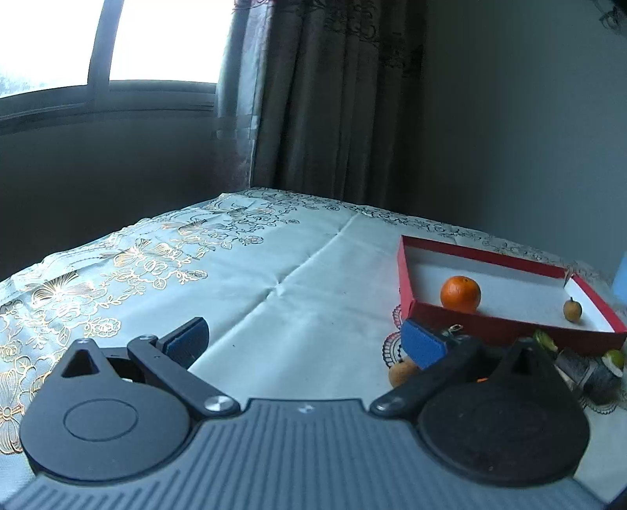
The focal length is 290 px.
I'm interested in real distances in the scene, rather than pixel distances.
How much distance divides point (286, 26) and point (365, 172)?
567 mm

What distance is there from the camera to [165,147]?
2.366 ft

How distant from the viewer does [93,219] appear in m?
0.65

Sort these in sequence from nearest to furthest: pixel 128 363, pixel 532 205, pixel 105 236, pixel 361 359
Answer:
pixel 128 363, pixel 361 359, pixel 105 236, pixel 532 205

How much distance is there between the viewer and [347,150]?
3.040 feet

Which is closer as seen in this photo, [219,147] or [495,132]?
[219,147]

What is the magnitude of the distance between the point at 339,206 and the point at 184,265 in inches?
14.89

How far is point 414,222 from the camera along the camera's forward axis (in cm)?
58.0

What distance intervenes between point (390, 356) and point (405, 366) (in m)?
0.04

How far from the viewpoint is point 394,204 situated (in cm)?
131.3

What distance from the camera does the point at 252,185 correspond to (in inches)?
29.84

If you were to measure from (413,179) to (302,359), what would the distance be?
1254 mm

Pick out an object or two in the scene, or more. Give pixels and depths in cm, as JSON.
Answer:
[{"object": "tan fruit", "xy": [401, 372], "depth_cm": 17.3}, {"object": "tray", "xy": [407, 283], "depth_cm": 26.4}]

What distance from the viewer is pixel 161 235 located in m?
0.38

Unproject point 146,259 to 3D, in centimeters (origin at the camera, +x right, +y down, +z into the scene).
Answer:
(-19.0, 1.3, 31.3)

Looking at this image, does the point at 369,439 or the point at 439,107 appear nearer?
the point at 369,439

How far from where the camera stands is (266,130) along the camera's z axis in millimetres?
720

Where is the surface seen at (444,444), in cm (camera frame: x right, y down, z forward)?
(2.7, 3.8, 4.3)
